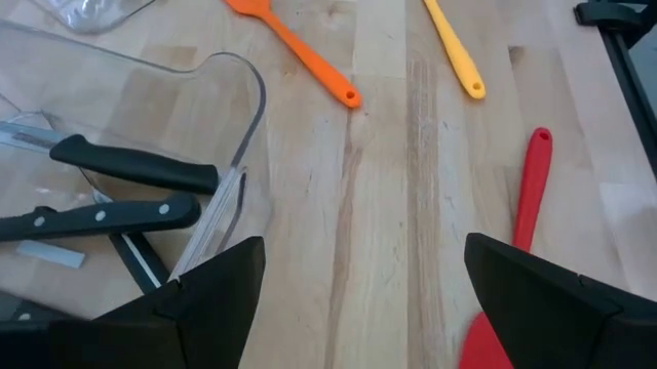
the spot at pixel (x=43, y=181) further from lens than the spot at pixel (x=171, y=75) No
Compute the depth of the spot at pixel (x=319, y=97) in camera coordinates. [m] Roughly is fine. The camera is 0.27 m from the spot at pixel (x=319, y=97).
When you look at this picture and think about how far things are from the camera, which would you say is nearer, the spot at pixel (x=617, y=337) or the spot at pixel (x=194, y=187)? Going with the spot at pixel (x=617, y=337).
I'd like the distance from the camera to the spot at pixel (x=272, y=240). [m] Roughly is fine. 0.21 m.
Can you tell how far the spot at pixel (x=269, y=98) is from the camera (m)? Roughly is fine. 0.27 m or so.
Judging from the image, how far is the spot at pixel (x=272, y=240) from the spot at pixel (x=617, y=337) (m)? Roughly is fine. It comes to 0.18 m.
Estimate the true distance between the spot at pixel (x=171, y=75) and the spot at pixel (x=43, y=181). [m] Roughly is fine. Around 0.12 m, point to point.
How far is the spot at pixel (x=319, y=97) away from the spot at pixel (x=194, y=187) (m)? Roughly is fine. That's roughly 0.12 m.
